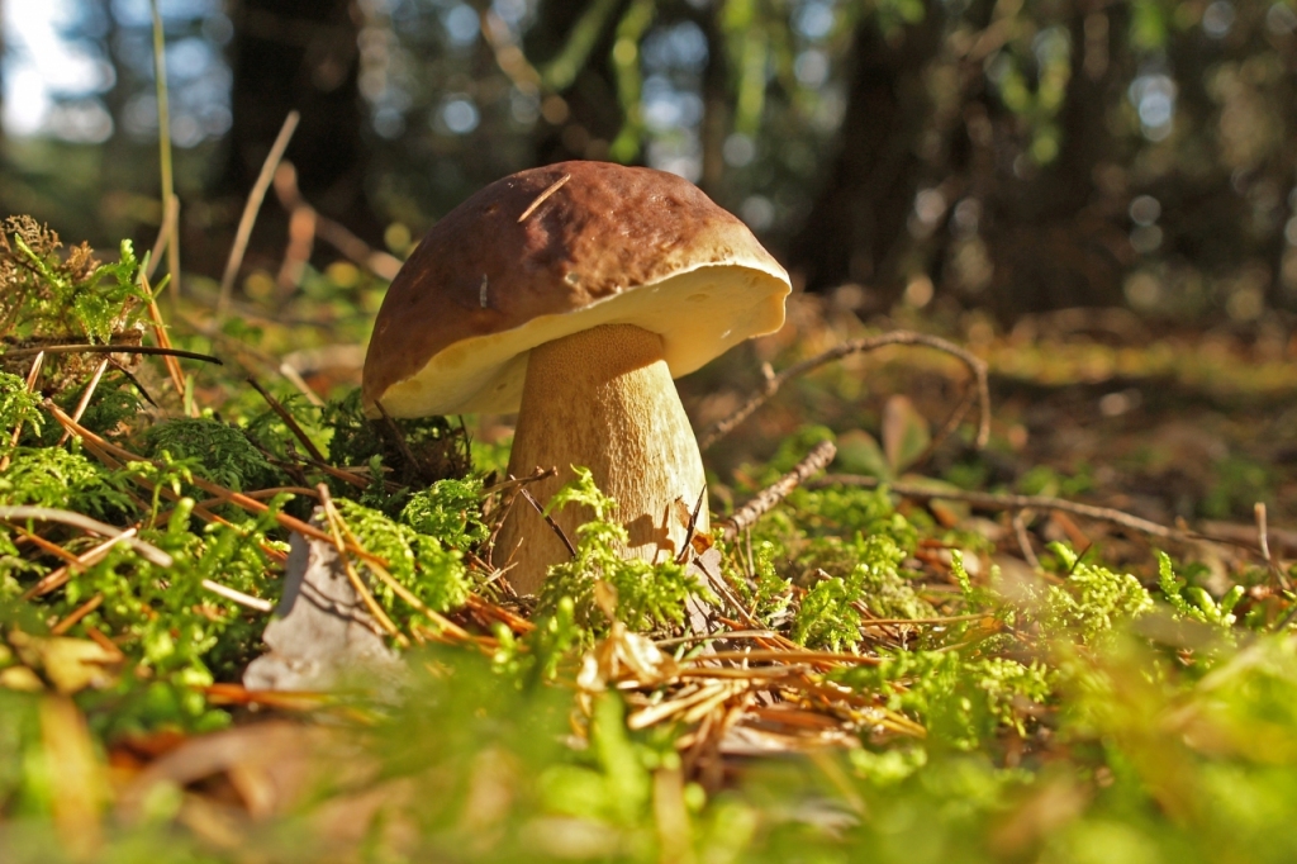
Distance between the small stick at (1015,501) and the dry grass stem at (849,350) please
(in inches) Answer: 2.7 inches or so.
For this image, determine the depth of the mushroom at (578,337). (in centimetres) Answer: I'd say 23.4 centimetres.
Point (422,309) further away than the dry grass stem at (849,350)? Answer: No
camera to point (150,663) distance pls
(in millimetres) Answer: Roughly 161 millimetres from the viewpoint.
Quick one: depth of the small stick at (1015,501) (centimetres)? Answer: Estimated at 30.6 centimetres.
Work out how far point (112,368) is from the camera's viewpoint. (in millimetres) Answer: Around 227 millimetres.
